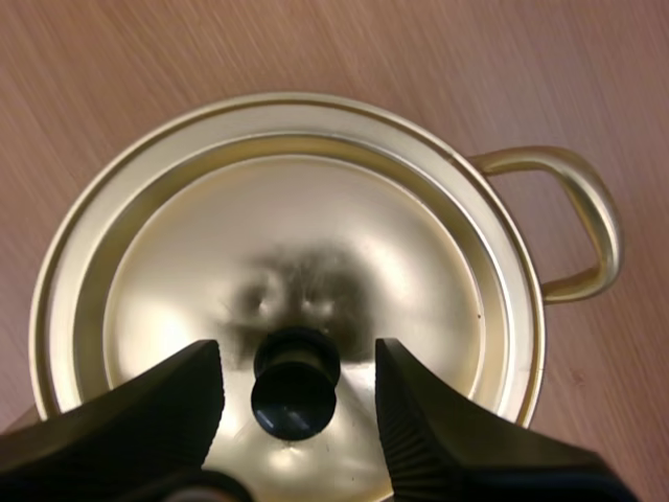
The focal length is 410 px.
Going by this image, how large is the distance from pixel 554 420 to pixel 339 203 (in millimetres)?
182

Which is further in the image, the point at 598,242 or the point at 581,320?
the point at 581,320

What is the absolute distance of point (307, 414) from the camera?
0.363 feet

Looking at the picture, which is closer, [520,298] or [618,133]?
[520,298]

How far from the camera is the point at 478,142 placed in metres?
0.199

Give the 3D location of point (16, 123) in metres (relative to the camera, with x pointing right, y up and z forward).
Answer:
(-0.151, 0.058, 0.186)

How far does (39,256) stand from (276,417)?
160 millimetres

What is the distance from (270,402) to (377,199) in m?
0.071

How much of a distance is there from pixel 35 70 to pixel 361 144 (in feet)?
0.534

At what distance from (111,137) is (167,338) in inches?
4.23

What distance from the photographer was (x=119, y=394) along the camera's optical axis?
0.284ft

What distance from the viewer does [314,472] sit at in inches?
5.71

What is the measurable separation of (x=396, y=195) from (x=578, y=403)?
17.3 cm

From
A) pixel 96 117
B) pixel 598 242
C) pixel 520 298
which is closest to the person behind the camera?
pixel 598 242

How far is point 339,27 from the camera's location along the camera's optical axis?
0.617 feet

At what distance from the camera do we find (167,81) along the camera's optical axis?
18.7 centimetres

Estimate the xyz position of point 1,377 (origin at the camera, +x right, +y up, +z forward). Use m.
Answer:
(-0.171, -0.064, 0.203)

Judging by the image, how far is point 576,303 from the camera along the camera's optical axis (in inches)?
8.39

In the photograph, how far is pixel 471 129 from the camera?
0.649ft

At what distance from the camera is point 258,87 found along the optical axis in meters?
0.190

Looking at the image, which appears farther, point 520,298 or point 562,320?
point 562,320

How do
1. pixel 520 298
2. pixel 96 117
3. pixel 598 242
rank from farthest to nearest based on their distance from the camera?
pixel 96 117 > pixel 520 298 > pixel 598 242

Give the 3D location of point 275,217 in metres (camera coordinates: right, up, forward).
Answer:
(-0.022, 0.011, 0.137)
